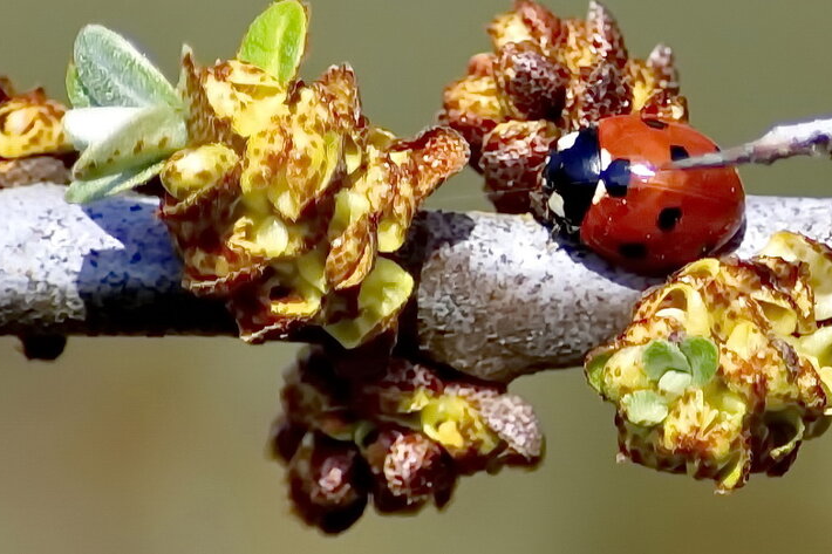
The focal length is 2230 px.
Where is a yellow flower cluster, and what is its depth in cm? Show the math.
Position in the image: (297, 199)
Edge pixels: (182, 75), (399, 312)
Size in the image = sqrt((399 - 182)**2 + (312 - 75)**2) = 321 px
Real size ~ 1.1 cm
Distance from the camera = focal length * real size / size in the image = 2230 * 1.1 / 321 = 7.6 cm
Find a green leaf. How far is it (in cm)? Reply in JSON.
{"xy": [134, 144], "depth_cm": 7.5}
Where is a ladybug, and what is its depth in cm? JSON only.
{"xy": [640, 193], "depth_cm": 8.4}
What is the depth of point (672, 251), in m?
0.083
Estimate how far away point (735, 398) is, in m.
0.075
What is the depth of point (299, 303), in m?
0.078
